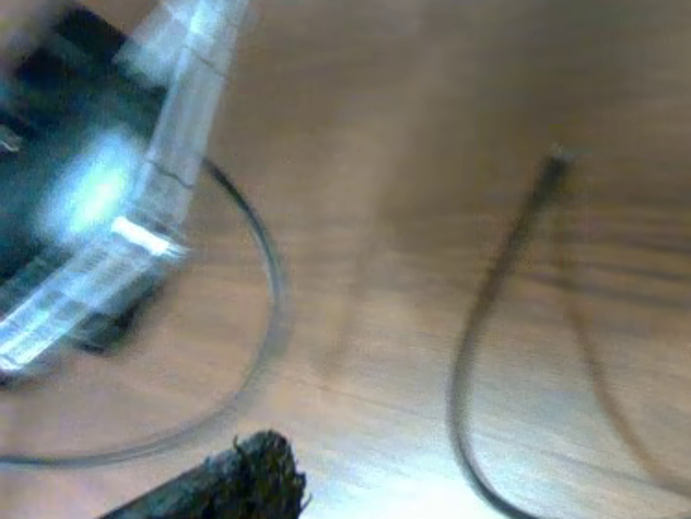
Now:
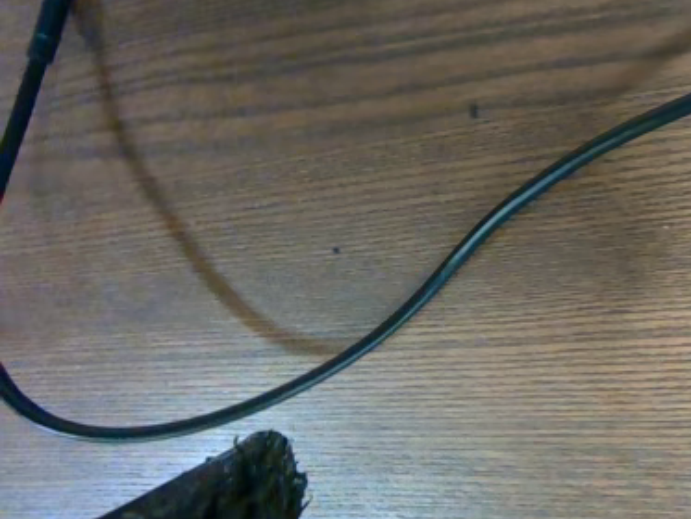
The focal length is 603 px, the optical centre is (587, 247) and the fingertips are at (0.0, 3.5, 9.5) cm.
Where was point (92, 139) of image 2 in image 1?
[544, 268]
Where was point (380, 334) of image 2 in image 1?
out of view
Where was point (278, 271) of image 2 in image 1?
[670, 415]
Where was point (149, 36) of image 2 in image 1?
[609, 202]
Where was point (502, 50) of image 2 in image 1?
out of view
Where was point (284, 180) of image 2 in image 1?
out of view
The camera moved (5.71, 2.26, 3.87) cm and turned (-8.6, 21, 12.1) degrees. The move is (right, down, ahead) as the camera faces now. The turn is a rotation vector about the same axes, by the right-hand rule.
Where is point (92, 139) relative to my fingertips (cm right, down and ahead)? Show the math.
In image 1: (544, 268)
Lens distortion: small
Corrected for the turn = (544, 268) rotated by (8.6, -21, -12.1) degrees = (301, 209)
Disparity in x = 301 − 92 = 209 px
Pixels from centre = 301 − 587 = -286 px
Depth = (focal length × move right − pixels from centre × move ahead) ÷ disparity = (603 × 5.71 − (-286) × 3.87) ÷ 209 = (3443.13 − (-1106.82)) ÷ 209 = 4549.95 ÷ 209 = 21.8 cm
Right of the camera ≈ -18.2 cm
Down from the camera ≈ -4.0 cm
Offset = (right, down, depth) − fingertips = (-18.2, -4.0, 21.8) − (0.0, 3.5, 9.5) = (-18.2, -7.5, 12.3) cm
Would closing now pinch that exact spot? no
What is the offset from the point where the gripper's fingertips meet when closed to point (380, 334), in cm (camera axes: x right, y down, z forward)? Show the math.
In image 1: out of view, so can't triangulate
Estimated depth ≈ 18.9 cm
Right of the camera = (x − centre x) × depth ÷ focal length = (380 − 587) × 18.9 ÷ 603 = -6.5 cm
Down from the camera = (y − centre y) × depth ÷ focal length = (334 − 247) × 18.9 ÷ 603 = 2.7 cm
Offset = (right, down, depth) − fingertips = (-6.5, 2.7, 18.9) − (0.0, 3.5, 9.5) = (-6.5, -0.8, 9.4) cm
Would closing now pinch that exact spot? no
